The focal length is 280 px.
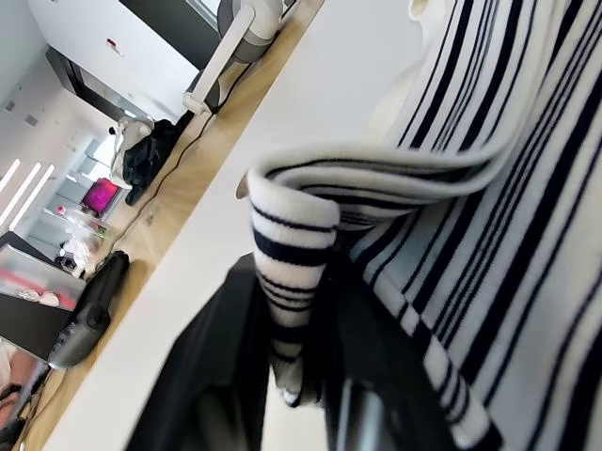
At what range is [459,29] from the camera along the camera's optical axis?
13.3cm

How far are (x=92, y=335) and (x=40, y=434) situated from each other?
164 mm

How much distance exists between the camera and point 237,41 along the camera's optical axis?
0.51m

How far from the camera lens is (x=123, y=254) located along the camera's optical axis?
0.51 metres

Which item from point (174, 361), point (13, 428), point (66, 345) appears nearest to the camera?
point (174, 361)

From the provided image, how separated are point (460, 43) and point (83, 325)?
47.4cm

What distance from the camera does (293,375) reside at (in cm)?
7.3

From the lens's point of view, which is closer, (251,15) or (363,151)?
(363,151)

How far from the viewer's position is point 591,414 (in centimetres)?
6.2

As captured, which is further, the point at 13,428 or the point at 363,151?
the point at 13,428

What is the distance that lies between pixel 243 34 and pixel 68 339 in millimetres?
552

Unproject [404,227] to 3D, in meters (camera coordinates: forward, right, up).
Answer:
(0.089, 0.032, 0.004)

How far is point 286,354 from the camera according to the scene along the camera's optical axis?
0.07m

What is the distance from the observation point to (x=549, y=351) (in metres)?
0.07

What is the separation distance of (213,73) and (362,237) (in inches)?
23.35

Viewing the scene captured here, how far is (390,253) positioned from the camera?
0.09 meters

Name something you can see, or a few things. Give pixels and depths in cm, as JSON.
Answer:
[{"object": "striped cloth", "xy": [292, 282], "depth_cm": 6.1}]

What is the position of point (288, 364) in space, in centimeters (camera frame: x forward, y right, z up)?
(7.2, -0.3, -3.1)
